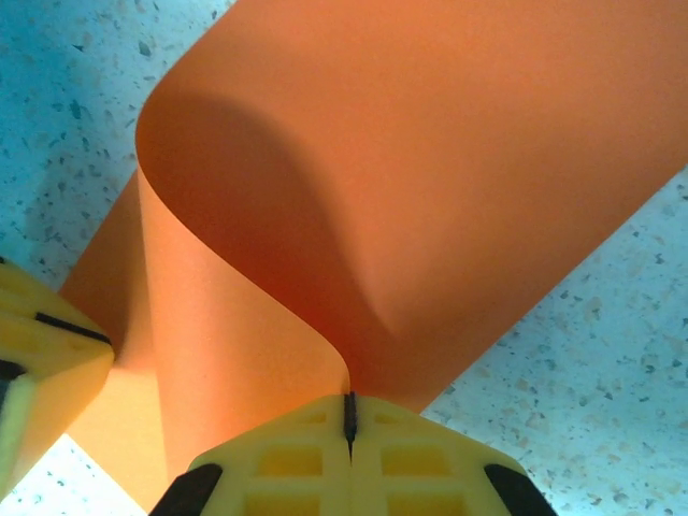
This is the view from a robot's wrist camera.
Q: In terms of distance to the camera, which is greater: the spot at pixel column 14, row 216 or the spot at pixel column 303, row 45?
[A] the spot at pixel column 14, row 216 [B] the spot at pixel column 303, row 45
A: A
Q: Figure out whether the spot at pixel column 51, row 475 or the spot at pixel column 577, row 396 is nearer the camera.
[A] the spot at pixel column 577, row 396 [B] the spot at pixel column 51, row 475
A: A
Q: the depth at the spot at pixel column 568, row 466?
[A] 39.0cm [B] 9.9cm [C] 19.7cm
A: B
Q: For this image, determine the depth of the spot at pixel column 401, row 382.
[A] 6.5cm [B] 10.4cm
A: B
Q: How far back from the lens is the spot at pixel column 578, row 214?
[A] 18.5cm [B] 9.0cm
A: B
